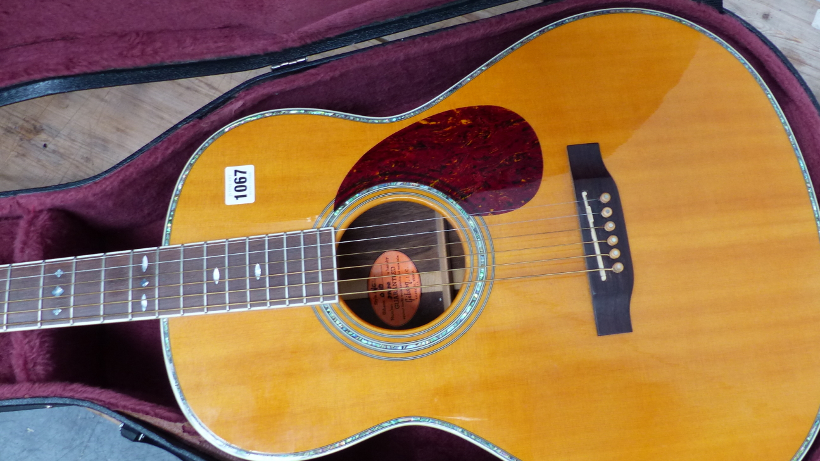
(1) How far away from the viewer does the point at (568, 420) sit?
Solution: That's 44 cm.
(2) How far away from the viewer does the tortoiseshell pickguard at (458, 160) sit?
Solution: That's 47 cm.
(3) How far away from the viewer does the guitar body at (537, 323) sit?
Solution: That's 45 cm.
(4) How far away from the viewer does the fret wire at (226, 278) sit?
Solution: That's 44 cm.
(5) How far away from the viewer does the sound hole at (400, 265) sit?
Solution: That's 49 cm.
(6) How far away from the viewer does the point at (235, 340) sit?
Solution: That's 45 cm.
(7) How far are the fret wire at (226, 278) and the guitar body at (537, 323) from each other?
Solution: I'd say 23 cm.
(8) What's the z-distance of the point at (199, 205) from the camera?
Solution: Roughly 47 cm.
